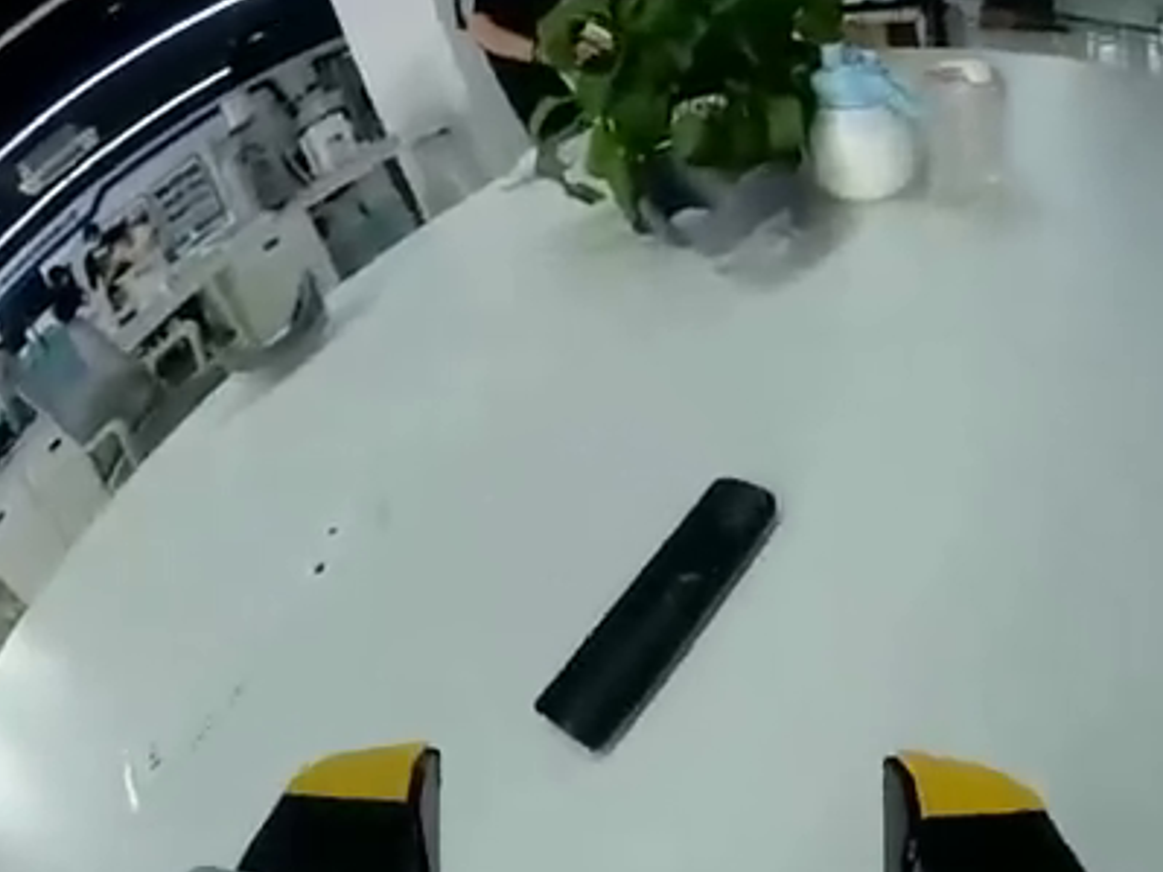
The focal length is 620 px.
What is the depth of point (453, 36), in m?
2.21
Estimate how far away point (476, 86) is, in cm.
240.4
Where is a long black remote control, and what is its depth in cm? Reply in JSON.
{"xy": [651, 625], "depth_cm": 27.0}
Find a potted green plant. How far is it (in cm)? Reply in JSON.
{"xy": [689, 65], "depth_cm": 45.9}
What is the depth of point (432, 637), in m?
0.31
